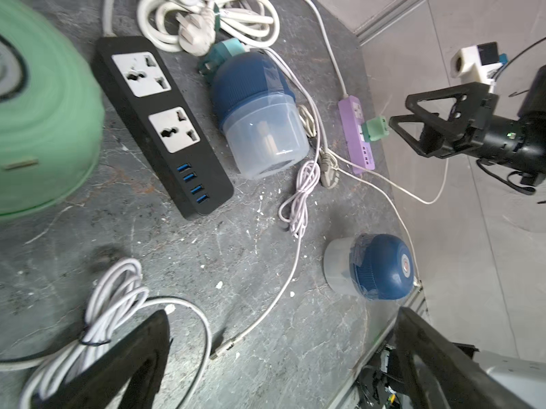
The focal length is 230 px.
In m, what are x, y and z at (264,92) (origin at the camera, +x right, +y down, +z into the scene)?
(-0.008, -0.101, 0.217)

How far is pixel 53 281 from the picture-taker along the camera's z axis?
16.7cm

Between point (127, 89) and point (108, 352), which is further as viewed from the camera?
point (127, 89)

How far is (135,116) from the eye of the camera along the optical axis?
19.3 cm

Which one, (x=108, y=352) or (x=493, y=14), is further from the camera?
(x=493, y=14)

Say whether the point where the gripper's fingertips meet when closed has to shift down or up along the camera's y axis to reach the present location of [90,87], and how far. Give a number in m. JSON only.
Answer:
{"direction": "up", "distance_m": 0.097}

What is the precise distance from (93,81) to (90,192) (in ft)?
0.351

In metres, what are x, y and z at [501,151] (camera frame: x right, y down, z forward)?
(0.304, -0.066, 0.288)

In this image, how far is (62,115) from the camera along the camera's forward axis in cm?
9.5

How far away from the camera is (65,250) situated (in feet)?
0.569

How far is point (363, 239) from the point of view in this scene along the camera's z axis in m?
0.333

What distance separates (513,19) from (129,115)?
78.2 cm

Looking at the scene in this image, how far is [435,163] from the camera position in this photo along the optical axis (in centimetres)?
60.8

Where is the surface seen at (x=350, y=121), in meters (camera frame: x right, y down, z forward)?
(0.169, -0.167, 0.481)

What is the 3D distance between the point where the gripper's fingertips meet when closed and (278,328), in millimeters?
216

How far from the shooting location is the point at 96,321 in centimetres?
15.6

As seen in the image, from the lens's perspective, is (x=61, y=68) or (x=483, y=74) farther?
(x=483, y=74)

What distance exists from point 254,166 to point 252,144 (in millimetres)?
21

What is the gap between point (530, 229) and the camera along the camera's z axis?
492 mm

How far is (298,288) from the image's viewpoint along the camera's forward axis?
32.3cm

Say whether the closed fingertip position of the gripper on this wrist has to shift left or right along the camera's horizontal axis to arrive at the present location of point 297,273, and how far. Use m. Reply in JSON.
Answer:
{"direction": "right", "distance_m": 0.031}

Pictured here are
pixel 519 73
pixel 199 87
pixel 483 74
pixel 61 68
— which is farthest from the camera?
pixel 519 73

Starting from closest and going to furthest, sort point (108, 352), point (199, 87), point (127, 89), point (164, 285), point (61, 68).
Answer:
point (108, 352) < point (61, 68) < point (127, 89) < point (164, 285) < point (199, 87)

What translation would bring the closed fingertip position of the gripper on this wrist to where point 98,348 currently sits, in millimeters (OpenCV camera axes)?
(-119, 42, 63)

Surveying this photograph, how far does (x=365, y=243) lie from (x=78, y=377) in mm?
317

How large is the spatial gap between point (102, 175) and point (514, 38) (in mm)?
805

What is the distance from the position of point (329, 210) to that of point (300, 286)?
142mm
